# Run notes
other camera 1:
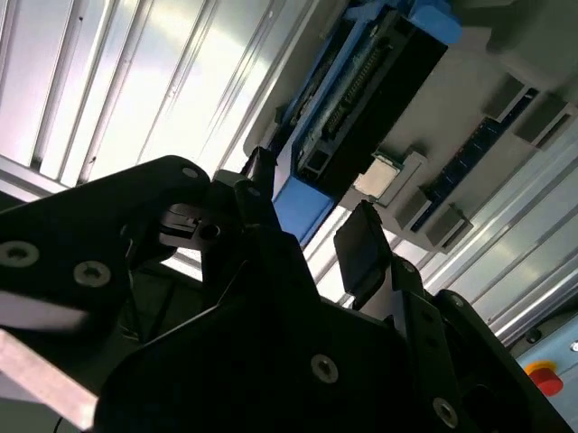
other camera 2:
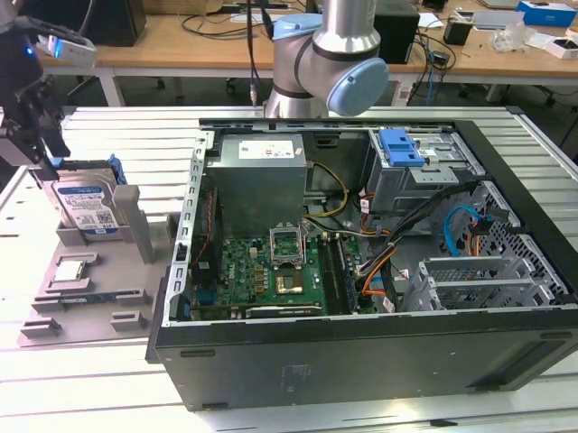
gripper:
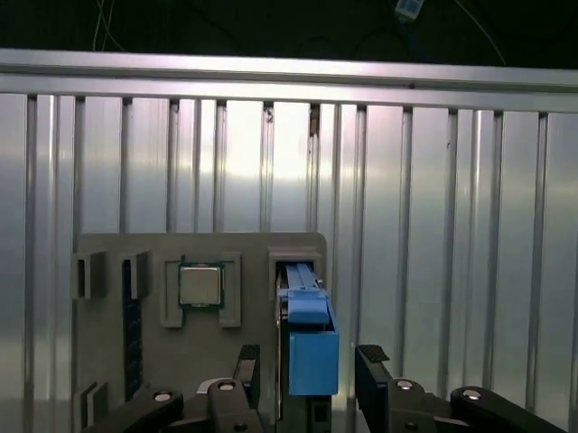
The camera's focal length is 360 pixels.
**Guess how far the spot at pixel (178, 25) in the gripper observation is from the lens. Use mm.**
1109 mm

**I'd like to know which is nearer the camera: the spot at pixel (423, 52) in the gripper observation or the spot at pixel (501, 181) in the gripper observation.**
The spot at pixel (501, 181) in the gripper observation

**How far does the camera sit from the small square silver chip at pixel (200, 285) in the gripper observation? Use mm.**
286 mm

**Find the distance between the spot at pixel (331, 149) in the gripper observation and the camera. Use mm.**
308 mm

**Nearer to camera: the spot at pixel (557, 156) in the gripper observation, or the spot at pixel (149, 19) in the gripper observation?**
The spot at pixel (557, 156) in the gripper observation

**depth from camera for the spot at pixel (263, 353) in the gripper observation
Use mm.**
300 mm

